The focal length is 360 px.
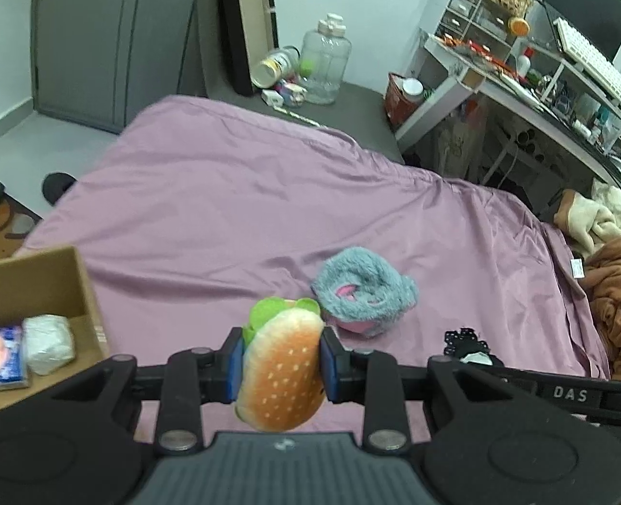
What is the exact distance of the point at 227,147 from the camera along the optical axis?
49.9 cm

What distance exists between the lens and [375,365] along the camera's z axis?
0.312 ft

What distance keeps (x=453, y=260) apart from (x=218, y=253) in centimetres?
33.1

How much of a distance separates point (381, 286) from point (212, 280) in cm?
16.4

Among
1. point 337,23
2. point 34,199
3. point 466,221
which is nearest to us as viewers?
point 466,221

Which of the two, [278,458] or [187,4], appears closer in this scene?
[278,458]

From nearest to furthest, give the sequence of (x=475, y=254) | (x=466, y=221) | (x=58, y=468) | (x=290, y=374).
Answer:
(x=58, y=468) → (x=290, y=374) → (x=475, y=254) → (x=466, y=221)

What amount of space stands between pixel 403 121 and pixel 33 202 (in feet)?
3.595

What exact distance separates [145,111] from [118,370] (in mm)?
561

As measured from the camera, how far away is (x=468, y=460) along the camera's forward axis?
5.1 cm

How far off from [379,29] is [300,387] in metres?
1.068

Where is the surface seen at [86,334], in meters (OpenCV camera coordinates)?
(-0.194, 0.073, 0.264)

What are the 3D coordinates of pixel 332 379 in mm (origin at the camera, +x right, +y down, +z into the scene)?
(7, 39, 105)

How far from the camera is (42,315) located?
0.788 feet

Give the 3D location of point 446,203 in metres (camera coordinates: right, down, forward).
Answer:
(0.233, -0.082, 0.579)

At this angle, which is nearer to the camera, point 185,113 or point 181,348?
point 181,348

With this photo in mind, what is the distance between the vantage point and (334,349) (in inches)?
4.69

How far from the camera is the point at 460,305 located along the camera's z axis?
0.436 meters

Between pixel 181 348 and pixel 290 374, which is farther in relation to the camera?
pixel 181 348

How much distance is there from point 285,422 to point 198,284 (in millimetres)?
234

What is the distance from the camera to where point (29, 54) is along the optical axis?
3.092 feet

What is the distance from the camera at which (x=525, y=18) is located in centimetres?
72.4

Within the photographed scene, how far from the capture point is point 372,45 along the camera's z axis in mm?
939
